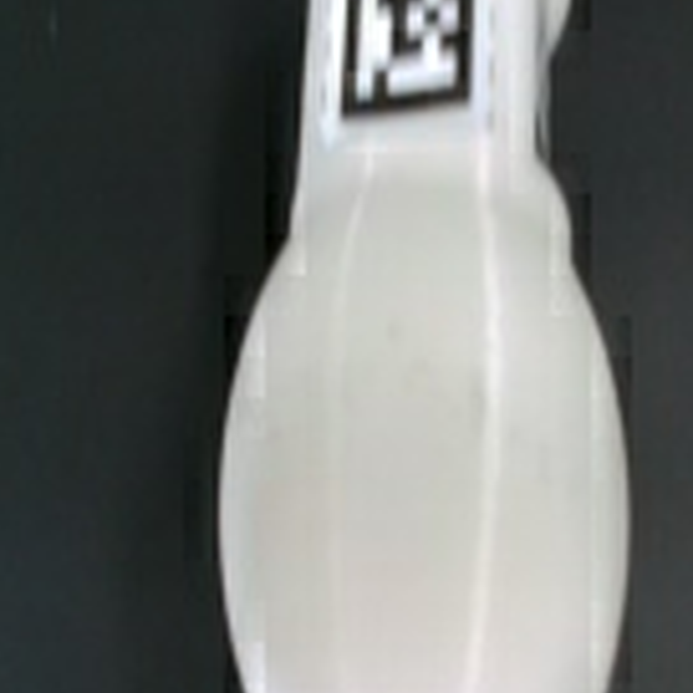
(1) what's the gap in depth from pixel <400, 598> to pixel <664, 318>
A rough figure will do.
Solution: 0.06 m.
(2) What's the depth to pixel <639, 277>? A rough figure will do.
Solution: 0.16 m.
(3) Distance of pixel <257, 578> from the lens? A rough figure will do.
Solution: 0.11 m.
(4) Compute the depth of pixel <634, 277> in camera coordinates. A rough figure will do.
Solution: 0.16 m.
